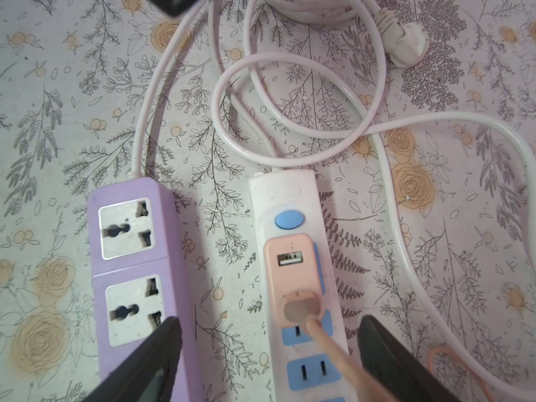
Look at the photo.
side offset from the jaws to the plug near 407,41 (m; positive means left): -0.126
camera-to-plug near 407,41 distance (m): 0.206
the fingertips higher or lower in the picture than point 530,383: higher
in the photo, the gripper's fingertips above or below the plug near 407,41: below
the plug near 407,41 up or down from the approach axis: up
